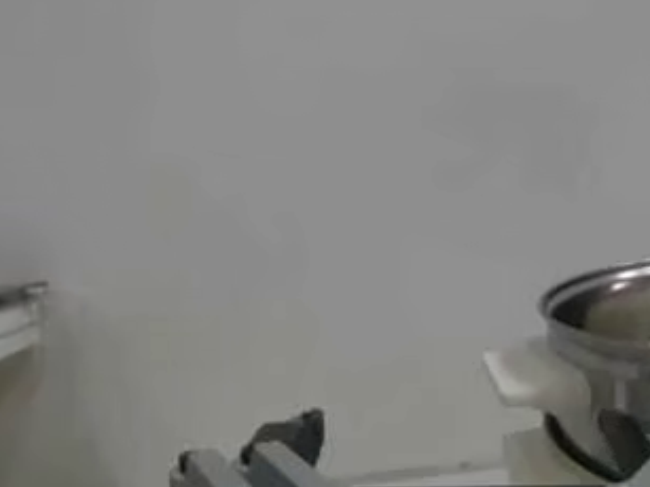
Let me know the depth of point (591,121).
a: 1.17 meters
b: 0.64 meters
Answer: b: 0.64 meters
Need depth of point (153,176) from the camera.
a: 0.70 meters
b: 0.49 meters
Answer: a: 0.70 meters
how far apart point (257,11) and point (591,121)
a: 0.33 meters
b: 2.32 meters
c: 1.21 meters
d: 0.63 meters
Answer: a: 0.33 meters
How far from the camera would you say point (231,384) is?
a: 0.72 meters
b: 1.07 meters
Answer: a: 0.72 meters
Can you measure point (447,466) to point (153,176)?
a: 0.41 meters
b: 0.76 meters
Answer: a: 0.41 meters
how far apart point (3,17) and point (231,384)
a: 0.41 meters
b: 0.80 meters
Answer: a: 0.41 meters
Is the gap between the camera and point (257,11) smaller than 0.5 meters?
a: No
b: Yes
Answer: a: No
